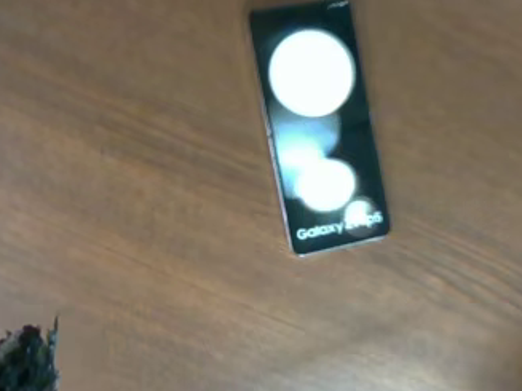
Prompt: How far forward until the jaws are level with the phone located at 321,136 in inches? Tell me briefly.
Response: Around 10.0 in forward.

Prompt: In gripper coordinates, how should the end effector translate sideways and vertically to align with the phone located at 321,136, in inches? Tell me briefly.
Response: Go 0.4 in right and 2.0 in down.

